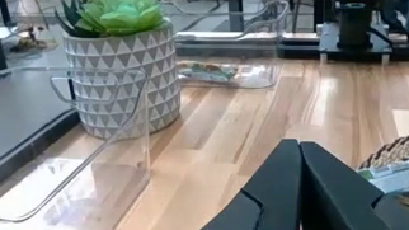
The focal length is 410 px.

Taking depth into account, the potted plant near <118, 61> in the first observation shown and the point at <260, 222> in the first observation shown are 439 millimetres apart.
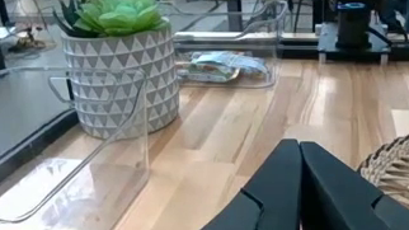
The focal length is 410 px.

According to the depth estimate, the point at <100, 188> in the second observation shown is 433 millimetres from the camera.
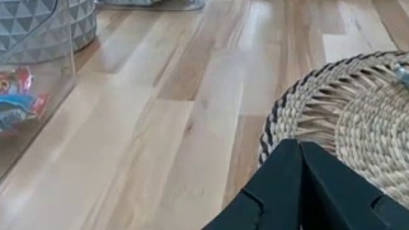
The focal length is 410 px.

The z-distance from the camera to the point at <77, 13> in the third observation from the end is 490 millimetres.
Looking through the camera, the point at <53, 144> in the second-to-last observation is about 533 millimetres away.
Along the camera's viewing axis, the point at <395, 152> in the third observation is 315 millimetres out.
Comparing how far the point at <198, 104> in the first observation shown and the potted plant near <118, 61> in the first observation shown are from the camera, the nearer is the potted plant near <118, 61> in the first observation shown.
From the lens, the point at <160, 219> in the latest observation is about 286 millimetres away.
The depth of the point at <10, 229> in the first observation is 392 millimetres.
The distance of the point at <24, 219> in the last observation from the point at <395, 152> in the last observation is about 274 millimetres.
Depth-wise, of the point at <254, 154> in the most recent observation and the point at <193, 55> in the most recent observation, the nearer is the point at <254, 154> in the most recent observation.
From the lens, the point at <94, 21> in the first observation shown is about 475 millimetres away.
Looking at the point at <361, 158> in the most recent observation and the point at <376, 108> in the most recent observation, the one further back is the point at <376, 108> in the most recent observation.
